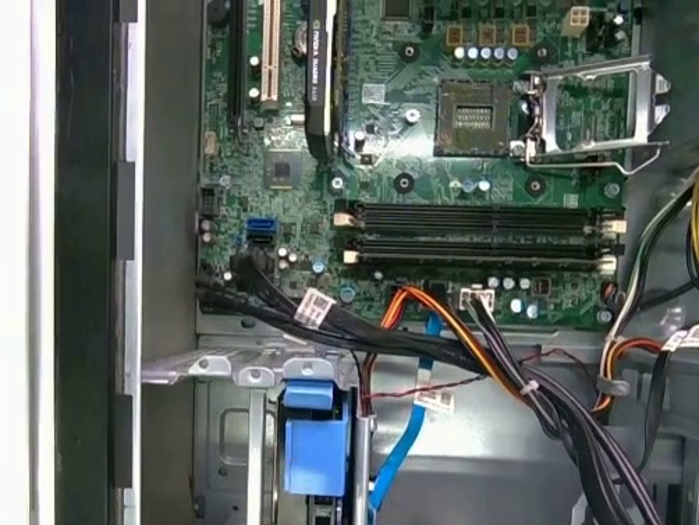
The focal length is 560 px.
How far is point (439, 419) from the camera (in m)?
0.350
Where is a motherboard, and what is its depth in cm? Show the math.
Location: (371, 139)
Endpoints: (200, 147), (612, 165)
Apparent size = sqrt((612 - 200)^2 + (165 - 147)^2) = 412 px
Physical size: about 23.4 cm
Depth = focal length * physical size / apparent size = 560 * 23.4 / 412 = 31.8 cm
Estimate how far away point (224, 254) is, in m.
0.331
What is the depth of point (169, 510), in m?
0.291
